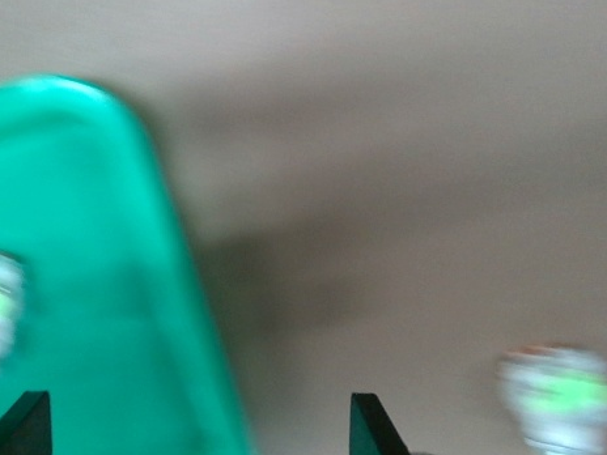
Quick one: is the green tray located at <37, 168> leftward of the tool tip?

yes

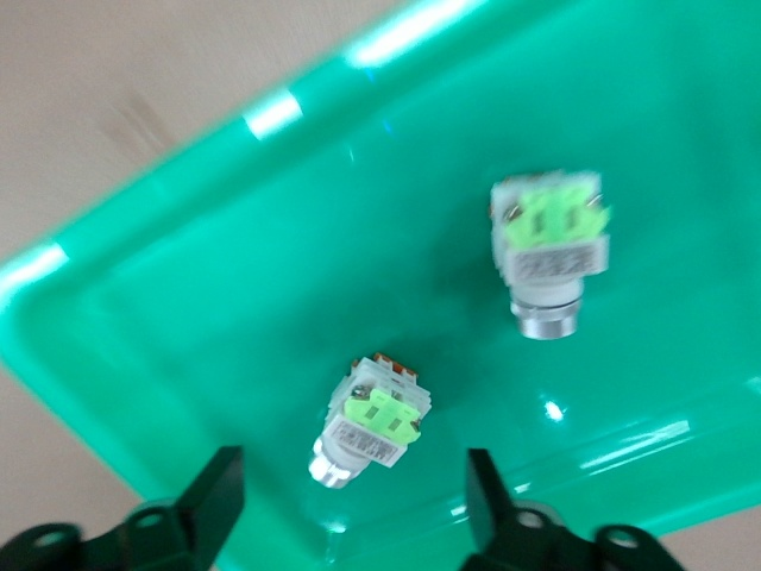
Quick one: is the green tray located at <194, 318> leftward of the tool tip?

yes

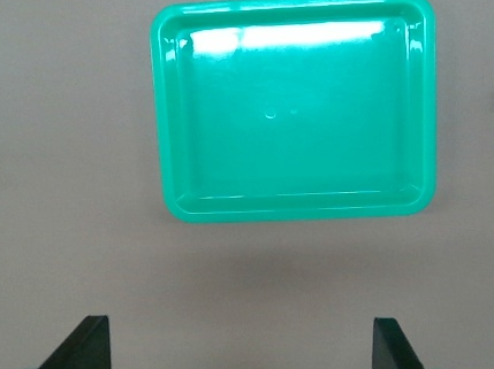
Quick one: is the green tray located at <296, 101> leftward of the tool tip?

no

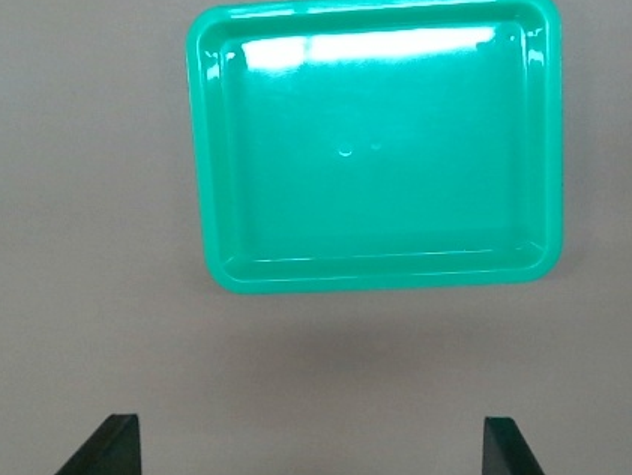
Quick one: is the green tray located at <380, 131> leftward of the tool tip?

no

